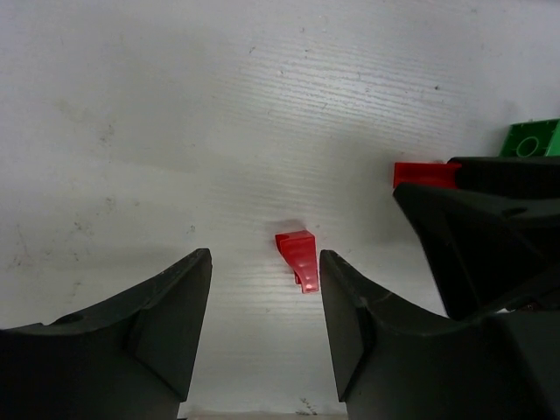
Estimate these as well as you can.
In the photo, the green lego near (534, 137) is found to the right of the gripper.
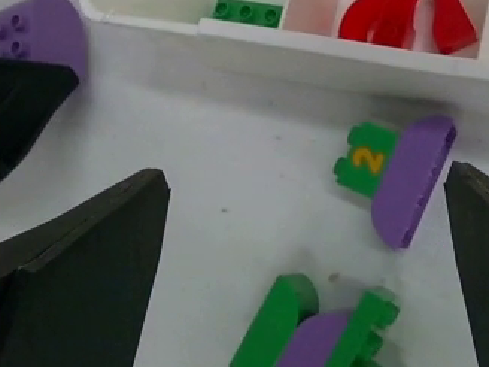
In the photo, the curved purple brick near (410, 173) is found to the right of the gripper.
